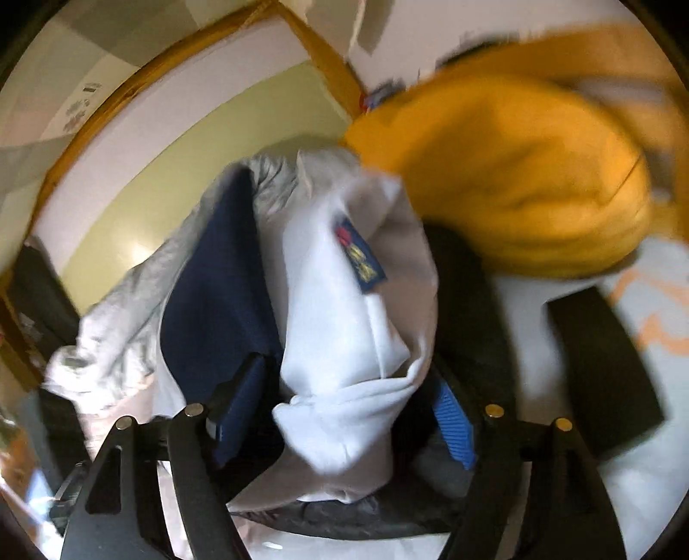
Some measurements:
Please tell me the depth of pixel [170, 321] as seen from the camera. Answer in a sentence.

The estimated depth of pixel [170, 321] from the camera is 131 millimeters.

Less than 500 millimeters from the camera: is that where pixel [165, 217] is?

Nope.

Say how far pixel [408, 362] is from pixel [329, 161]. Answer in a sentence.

The actual distance between pixel [408, 362] and pixel [329, 161] is close to 527 millimeters.

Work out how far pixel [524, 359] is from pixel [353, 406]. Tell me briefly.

Pixel [524, 359] and pixel [353, 406] are 200 millimeters apart.

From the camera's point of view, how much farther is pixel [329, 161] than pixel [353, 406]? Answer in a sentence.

In this image, pixel [329, 161] is behind pixel [353, 406] by roughly 440 millimeters.

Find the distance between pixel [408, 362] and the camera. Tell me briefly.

The camera depth at pixel [408, 362] is 81 millimeters.

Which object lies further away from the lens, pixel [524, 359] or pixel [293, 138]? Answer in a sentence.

Between pixel [524, 359] and pixel [293, 138], the greater distance from the camera belongs to pixel [293, 138].

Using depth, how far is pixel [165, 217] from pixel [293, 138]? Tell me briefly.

Pixel [165, 217] and pixel [293, 138] are 549 millimeters apart.

